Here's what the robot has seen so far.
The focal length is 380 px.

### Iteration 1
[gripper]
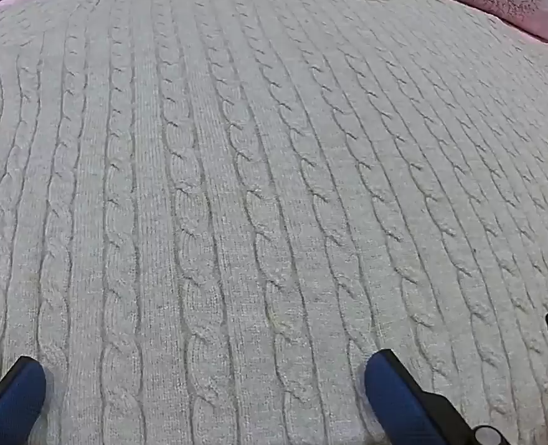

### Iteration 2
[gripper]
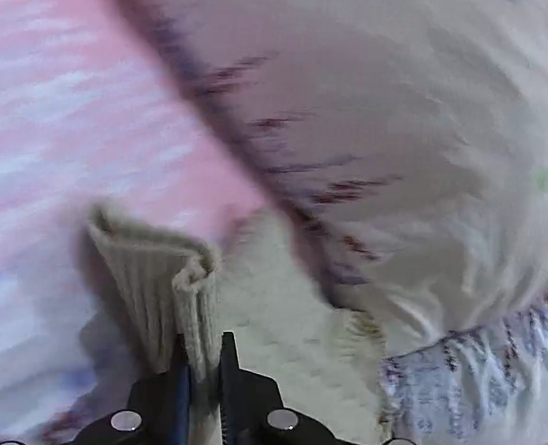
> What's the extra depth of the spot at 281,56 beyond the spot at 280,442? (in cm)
12.2 centimetres.
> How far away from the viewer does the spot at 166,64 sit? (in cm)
21.9 centimetres.
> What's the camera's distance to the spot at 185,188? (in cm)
20.2 centimetres.
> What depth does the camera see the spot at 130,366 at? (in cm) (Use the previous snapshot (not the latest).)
10.2 centimetres.
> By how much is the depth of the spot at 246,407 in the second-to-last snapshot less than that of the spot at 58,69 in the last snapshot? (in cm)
4.3 centimetres.
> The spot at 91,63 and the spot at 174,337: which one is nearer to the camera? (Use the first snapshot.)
The spot at 174,337.
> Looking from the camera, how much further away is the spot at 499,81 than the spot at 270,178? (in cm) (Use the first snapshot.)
10.4 centimetres.
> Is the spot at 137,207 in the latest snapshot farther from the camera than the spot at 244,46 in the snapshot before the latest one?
No.
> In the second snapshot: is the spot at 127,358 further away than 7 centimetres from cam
Yes.
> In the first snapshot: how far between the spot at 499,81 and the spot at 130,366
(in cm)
31.3 centimetres.
